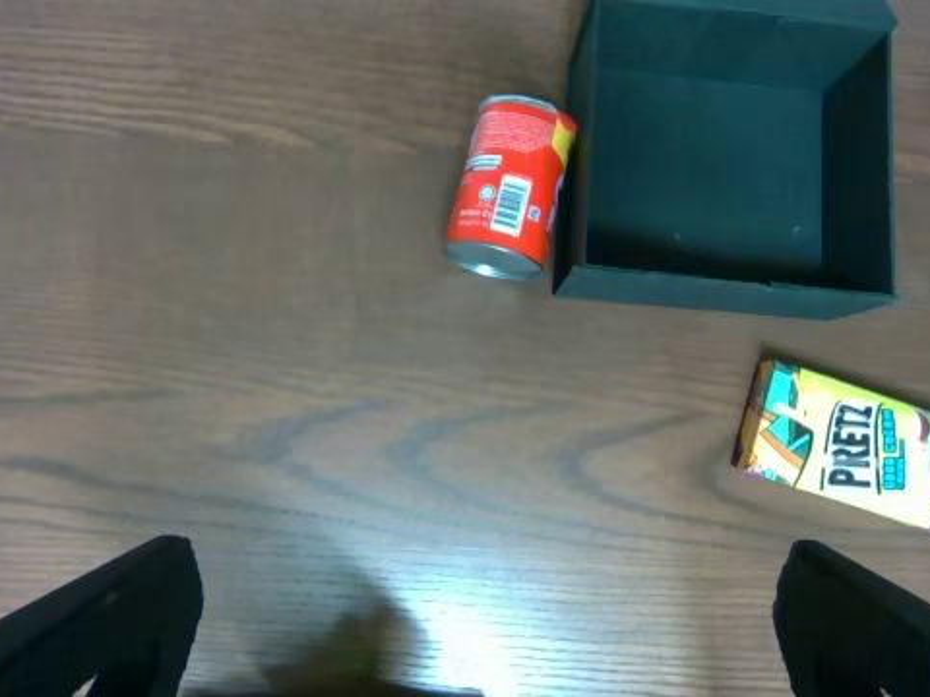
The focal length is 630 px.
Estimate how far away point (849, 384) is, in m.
0.455
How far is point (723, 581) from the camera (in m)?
0.431
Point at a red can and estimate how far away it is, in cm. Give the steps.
Location: (502, 221)
Opposite edges: (490, 276), (530, 97)
Apparent span = √((530 - 490)² + (276 - 97)²) = 183 px
True span ≈ 11.7 cm
Distance from the camera = focal length × true span / apparent span = 630 × 11.7 / 183 = 40.3 cm
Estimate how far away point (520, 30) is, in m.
0.477
